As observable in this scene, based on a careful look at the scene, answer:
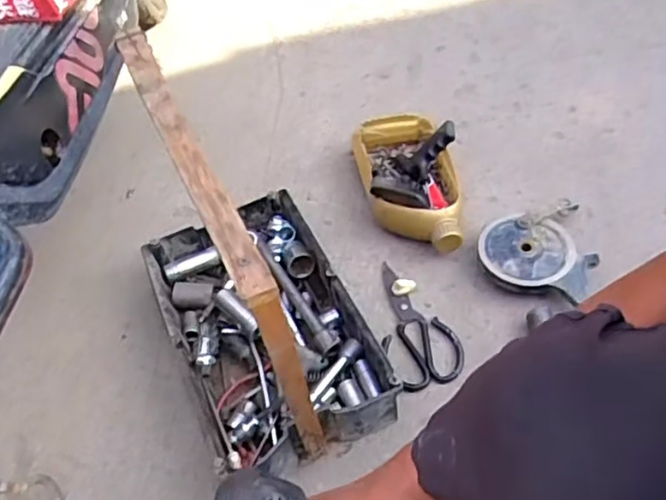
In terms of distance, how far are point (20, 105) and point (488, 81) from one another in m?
0.695

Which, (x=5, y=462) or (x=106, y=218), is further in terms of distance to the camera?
(x=106, y=218)

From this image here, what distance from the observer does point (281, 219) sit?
2.908ft

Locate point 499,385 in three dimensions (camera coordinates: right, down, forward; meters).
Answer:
(0.069, 0.056, 0.259)

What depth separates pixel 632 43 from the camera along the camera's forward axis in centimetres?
100.1

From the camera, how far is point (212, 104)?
106.3 cm

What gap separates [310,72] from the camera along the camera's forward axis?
1.092m

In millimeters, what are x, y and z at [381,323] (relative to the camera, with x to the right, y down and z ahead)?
(64, 96, 825)

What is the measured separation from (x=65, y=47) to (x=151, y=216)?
0.884 feet

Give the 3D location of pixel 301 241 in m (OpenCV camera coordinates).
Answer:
(-0.042, -0.012, 0.850)

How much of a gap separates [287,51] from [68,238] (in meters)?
0.491

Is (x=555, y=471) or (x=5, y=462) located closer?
(x=555, y=471)

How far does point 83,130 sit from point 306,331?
0.372 metres

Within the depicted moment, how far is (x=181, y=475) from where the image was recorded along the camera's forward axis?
2.361ft

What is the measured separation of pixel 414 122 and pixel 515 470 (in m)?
0.767

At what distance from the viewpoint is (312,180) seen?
38.42 inches

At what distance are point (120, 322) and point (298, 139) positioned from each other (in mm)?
401

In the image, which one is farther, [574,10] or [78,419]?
[574,10]

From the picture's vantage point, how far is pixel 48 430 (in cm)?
78.2

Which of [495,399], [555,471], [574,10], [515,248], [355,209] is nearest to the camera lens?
[555,471]

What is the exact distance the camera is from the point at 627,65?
0.983 metres

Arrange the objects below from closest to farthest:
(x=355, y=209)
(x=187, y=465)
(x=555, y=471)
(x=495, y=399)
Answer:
(x=555, y=471) → (x=495, y=399) → (x=187, y=465) → (x=355, y=209)

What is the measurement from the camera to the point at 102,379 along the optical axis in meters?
0.826
